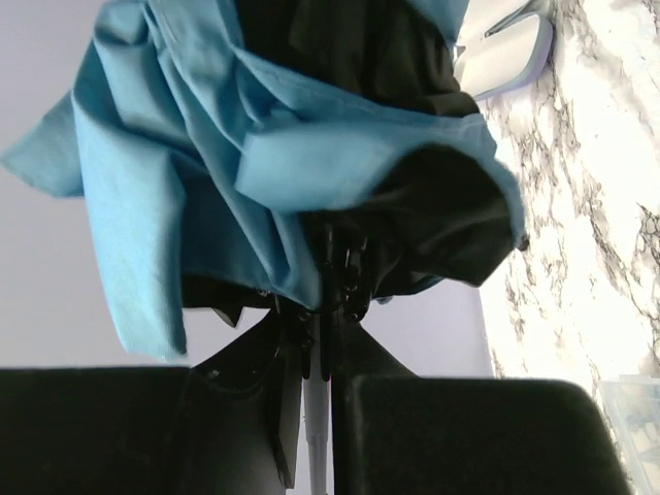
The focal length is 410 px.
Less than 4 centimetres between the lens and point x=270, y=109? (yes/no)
No.
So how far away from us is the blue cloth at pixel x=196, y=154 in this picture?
7.7 centimetres.
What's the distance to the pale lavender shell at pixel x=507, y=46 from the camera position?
43.7 centimetres.
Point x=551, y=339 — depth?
48.8 centimetres.
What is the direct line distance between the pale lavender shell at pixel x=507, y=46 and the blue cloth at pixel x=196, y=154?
46.8 centimetres.
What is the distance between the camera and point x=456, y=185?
8.5 centimetres.
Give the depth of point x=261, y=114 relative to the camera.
7.6 centimetres.
